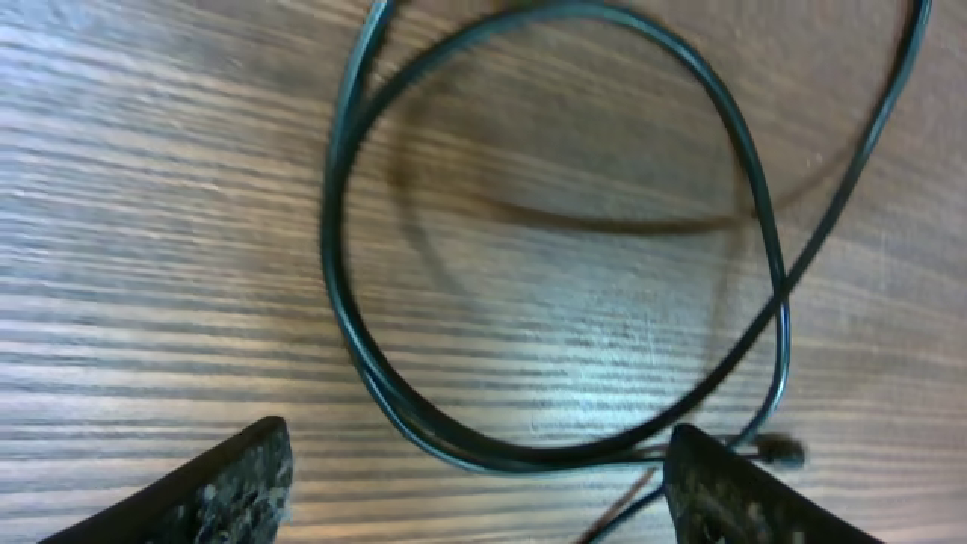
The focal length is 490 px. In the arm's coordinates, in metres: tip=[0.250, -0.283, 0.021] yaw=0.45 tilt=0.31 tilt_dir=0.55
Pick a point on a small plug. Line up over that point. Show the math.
Small plug: pixel (778, 448)
Spot straight below the gripper: (440, 353)
Error right in the image ~ 0.134 m
Error up in the image ~ -0.069 m
Image right, in the arm's axes = (cos(yaw), sin(yaw)) = (cos(0.45), sin(0.45)) = (0.900, 0.435)
Image up, in the arm's axes = (-sin(yaw), cos(yaw)) = (-0.435, 0.900)
Move = error right * image right + error up * image up = 0.134 * (0.900, 0.435) + (-0.069) * (-0.435, 0.900) = (0.151, -0.004) m
New position = tip + move = (0.250, -0.283) + (0.151, -0.004) = (0.401, -0.287) m
Distance to move = sqrt(0.151**2 + (-0.004)**2) = 0.151 m
Already lined up (within 0.02 m)? 0.151 >= 0.02, so no
